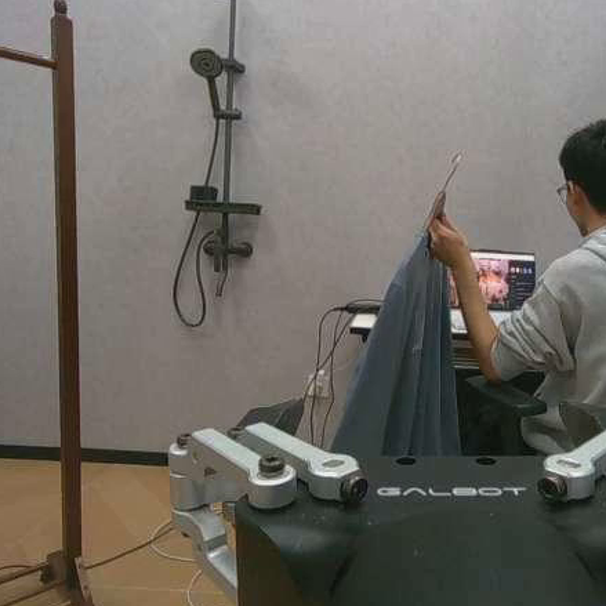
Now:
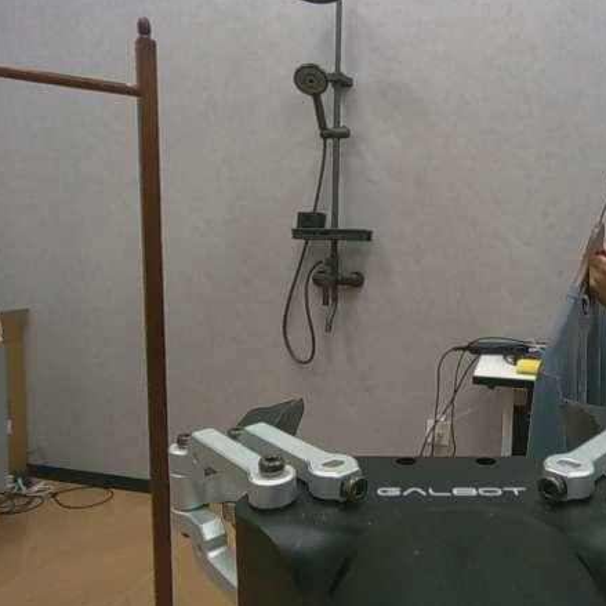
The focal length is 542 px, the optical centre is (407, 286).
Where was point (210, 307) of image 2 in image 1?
[98, 273]
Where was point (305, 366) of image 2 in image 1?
[195, 329]
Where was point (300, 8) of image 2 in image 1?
out of view
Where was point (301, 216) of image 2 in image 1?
[194, 189]
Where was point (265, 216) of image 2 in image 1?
[157, 187]
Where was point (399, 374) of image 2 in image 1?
[284, 335]
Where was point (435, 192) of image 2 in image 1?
[319, 173]
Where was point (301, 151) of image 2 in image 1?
[194, 128]
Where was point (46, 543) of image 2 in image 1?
out of view
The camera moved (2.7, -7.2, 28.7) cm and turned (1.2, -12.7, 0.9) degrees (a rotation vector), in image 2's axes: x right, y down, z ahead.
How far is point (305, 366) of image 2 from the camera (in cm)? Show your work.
In image 1: (195, 329)
Lens distortion: small
Corrected for the turn = (195, 329) rotated by (-1.2, 12.7, -0.9) degrees = (325, 340)
Shift in y = 340 − 366 = -26 px
Pixels from centre = 340 − 286 = 54 px
Depth = (focal length × move down − pixels from centre × move ahead) / shift = (542 × (-7.2) − 54 × 28.7) / (-26) = (-3902.4 − 1549.8) / (-26) = -5452.2 / (-26) = 209.7 cm
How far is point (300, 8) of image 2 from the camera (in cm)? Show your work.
In image 1: out of view, so can't triangulate
Depth by eye ≈ 198.4 cm
